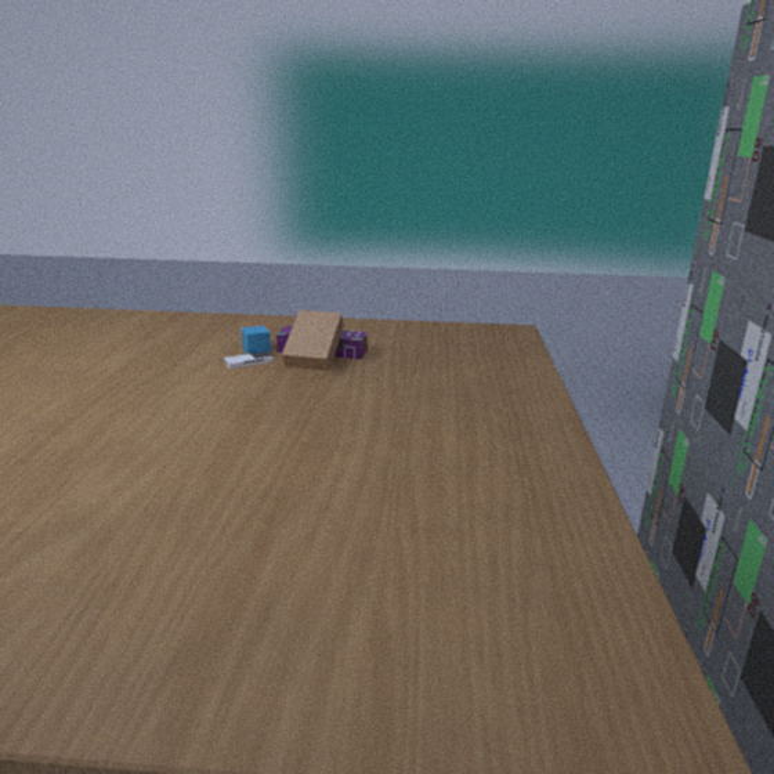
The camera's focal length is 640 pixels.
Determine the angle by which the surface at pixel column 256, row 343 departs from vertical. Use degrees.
~0°
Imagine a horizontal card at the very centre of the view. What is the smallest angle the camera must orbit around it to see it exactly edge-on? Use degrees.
~22°
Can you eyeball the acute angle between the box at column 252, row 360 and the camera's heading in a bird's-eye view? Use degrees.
~61°
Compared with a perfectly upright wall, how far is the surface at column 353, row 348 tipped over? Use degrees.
~0°
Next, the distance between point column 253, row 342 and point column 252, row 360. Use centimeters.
~3.8 centimetres
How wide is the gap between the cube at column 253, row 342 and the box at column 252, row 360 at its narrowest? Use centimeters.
~1.2 centimetres
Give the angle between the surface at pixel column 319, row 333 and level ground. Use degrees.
~27°
